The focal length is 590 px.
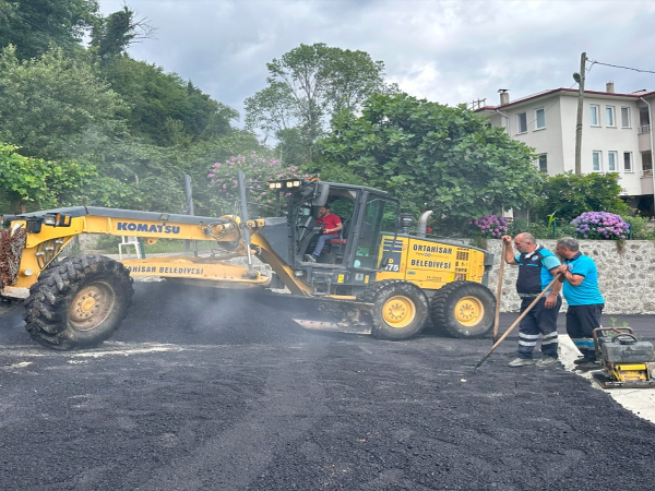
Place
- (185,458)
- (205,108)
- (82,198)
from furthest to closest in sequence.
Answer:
(205,108) > (82,198) > (185,458)

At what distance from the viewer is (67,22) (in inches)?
999

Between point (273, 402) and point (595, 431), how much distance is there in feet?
8.44

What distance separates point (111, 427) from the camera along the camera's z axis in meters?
4.22

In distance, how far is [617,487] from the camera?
388cm

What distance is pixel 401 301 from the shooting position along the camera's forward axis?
8.68 m

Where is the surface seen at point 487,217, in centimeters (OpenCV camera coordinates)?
(384, -67, 1446)

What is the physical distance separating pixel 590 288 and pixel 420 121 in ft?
25.4

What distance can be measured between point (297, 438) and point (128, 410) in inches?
53.8

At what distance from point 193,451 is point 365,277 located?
5.23 m

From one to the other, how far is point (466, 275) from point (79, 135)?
1248 centimetres

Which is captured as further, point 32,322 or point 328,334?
point 328,334

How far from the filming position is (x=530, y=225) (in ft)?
50.9

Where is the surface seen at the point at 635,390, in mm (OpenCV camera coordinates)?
(2974, 1397, 5878)

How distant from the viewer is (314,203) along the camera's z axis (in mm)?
8251

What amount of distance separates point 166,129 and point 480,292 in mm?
25970

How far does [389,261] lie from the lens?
357 inches

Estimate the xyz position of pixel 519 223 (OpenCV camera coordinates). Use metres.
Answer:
(4.82, -0.57, 15.22)

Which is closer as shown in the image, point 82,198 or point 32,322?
point 32,322

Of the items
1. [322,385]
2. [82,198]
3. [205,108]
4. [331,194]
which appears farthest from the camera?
[205,108]

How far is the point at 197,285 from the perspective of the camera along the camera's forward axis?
26.2 ft

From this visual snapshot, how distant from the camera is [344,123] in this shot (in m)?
14.4

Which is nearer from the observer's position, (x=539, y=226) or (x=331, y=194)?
(x=331, y=194)
